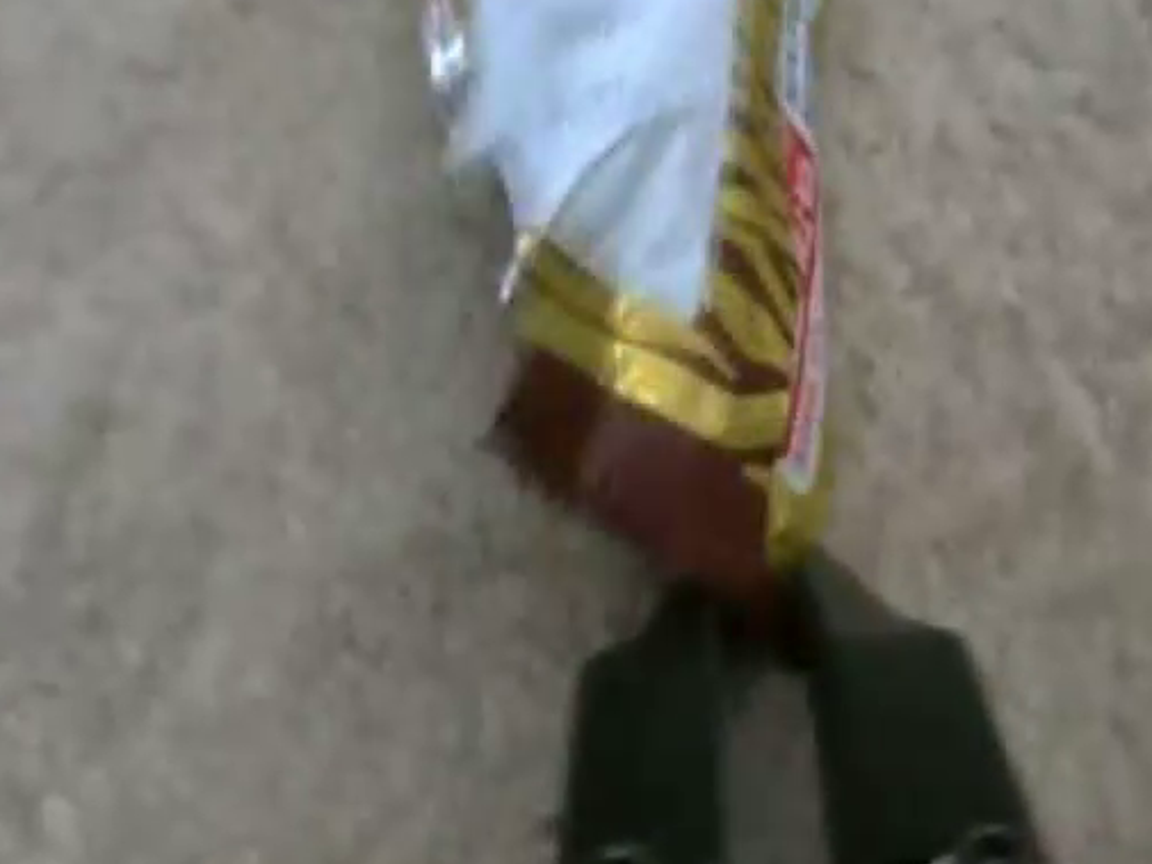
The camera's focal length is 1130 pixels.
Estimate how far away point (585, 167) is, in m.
0.12
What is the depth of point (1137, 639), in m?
0.13
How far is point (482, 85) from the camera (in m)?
0.13
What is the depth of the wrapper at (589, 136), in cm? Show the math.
True size ≈ 4.4 cm
Endpoints: (453, 132), (813, 145)
Size in the image = √((813 − 453)² + (145 − 132)²) = 360 px
Depth = focal length × true size / size in the image = 1130 × 4.4 / 360 = 13.8 cm
